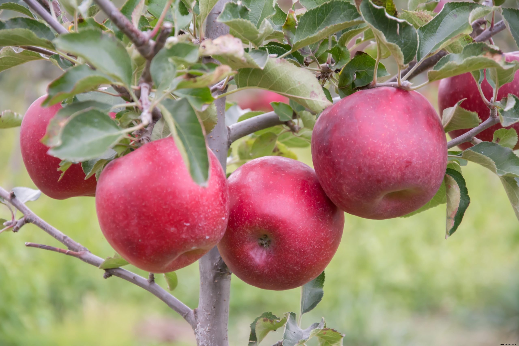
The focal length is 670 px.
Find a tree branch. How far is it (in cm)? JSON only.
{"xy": [443, 53], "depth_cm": 46.9}
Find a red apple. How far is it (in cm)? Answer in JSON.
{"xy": [380, 152], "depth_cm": 38.3}
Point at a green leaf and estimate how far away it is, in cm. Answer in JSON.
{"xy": [286, 82], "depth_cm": 38.3}
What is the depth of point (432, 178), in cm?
39.3
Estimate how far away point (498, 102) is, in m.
0.412
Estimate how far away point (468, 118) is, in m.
0.415
